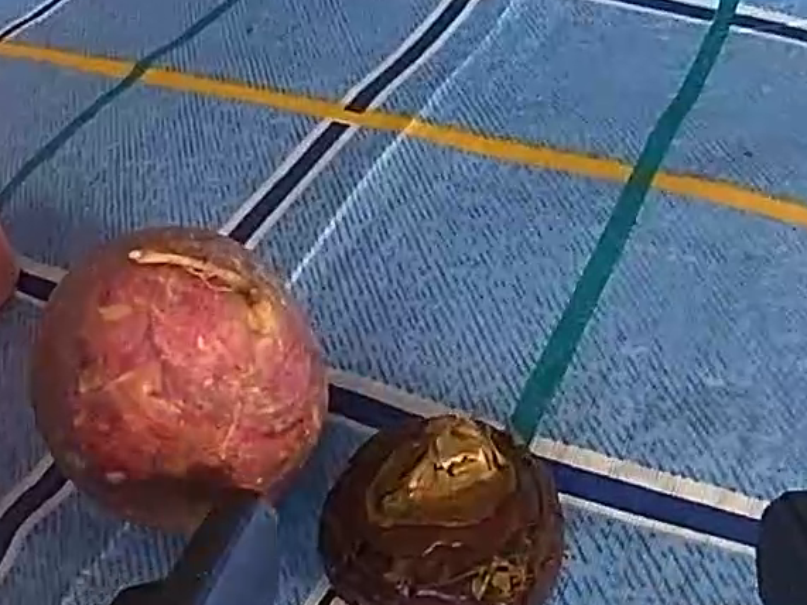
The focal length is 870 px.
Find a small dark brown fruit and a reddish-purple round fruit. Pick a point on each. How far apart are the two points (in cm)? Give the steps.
Small dark brown fruit: at (444, 527), depth ≈ 12.1 cm
Reddish-purple round fruit: at (180, 372), depth ≈ 11.7 cm
Gap across the image ≈ 4.4 cm
Depth gap = 12.1 − 11.7 = 0.4 cm
Total distance = √(gap across the image² + depth gap²) = √(4.4² + 0.4²) = 4.4 cm
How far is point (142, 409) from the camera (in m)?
0.115
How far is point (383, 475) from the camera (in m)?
0.127
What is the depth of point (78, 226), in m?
0.197
